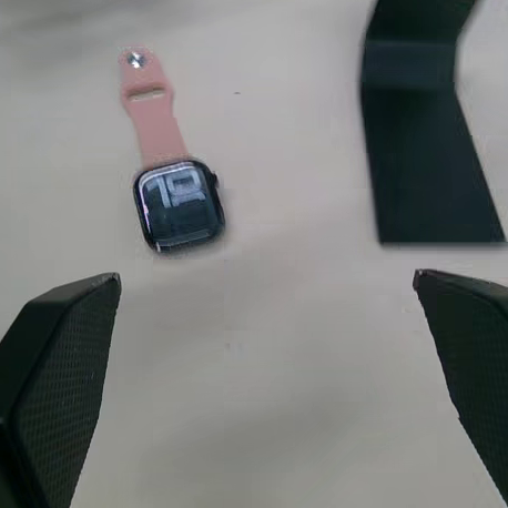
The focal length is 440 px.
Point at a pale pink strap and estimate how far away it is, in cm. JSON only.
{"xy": [146, 89], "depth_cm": 22.9}
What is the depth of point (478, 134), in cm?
21.7
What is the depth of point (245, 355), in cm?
14.6
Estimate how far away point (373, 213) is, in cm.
19.2
